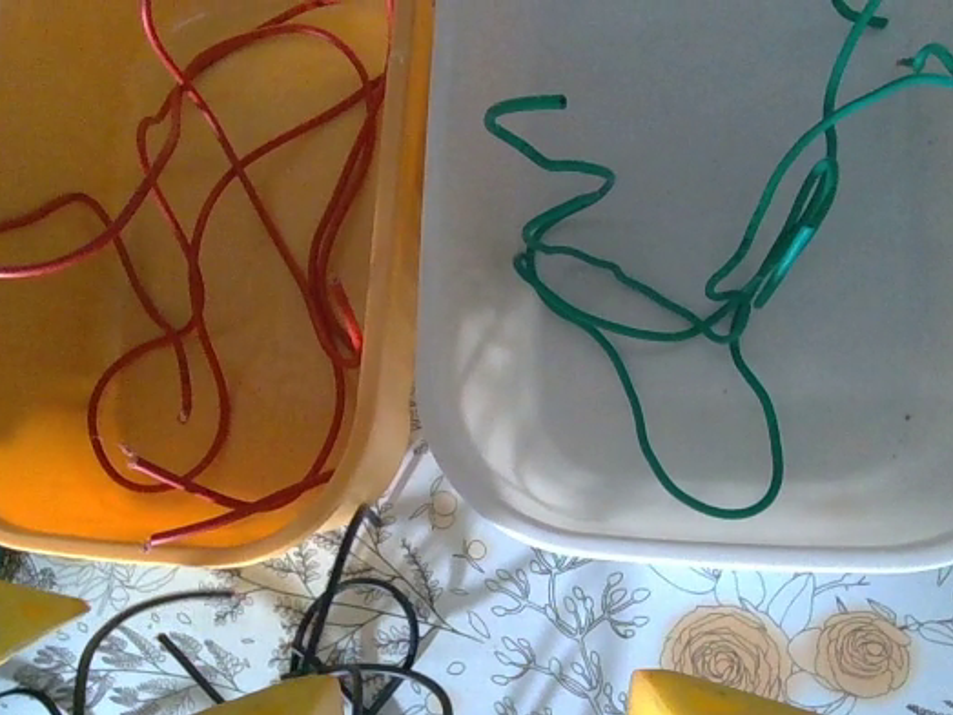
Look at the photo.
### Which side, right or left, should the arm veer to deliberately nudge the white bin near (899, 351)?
Right.

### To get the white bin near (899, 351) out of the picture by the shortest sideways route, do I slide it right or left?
Right.

